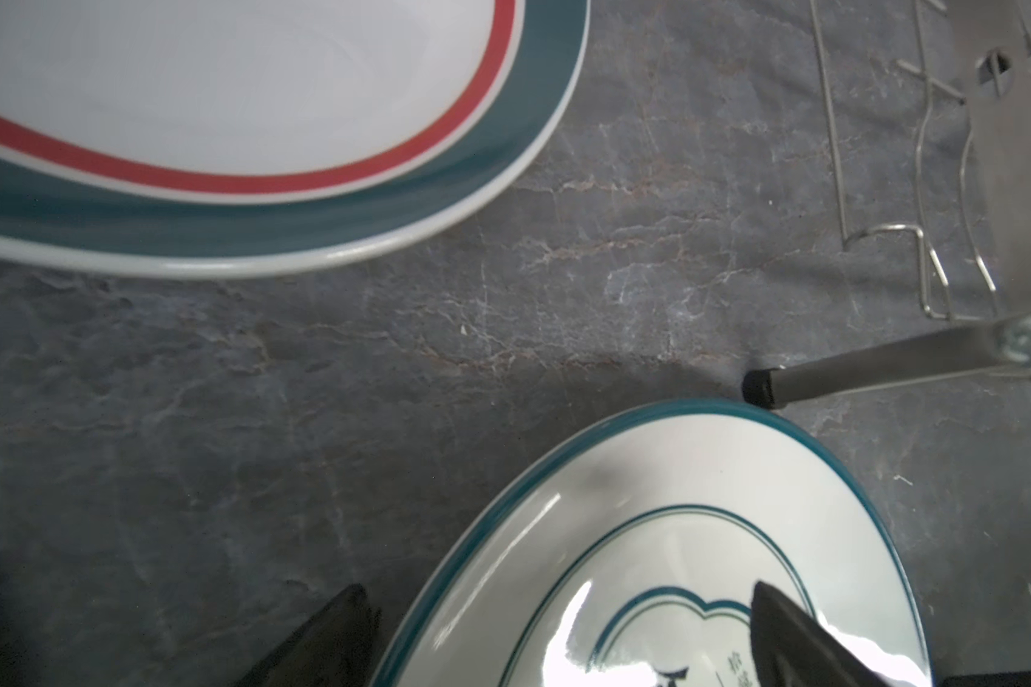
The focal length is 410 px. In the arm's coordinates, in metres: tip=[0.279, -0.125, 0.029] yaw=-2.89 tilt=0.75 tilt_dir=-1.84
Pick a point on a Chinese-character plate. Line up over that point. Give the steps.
Chinese-character plate: pixel (576, 620)
Spot straight below the gripper: (544, 592)
Error right in the picture ≈ 0.011 m
Error up in the picture ≈ -0.010 m
Picture right, in the arm's axes = (cos(yaw), sin(yaw)) = (cos(-2.89), sin(-2.89)) = (-0.969, -0.249)
Picture up, in the arm's axes = (-sin(yaw), cos(yaw)) = (0.249, -0.969)
Move = error right × picture right + error up × picture up = 0.011 × (-0.969, -0.249) + (-0.010) × (0.249, -0.969) = (-0.013, 0.007) m
Target = tip + move = (0.279, -0.125) + (-0.013, 0.007) = (0.266, -0.118) m
Length of the move = √((-0.013)² + 0.007²) = 0.015 m
Lined up to begin with (within 0.02 m)? 0.015 < 0.02, so yes
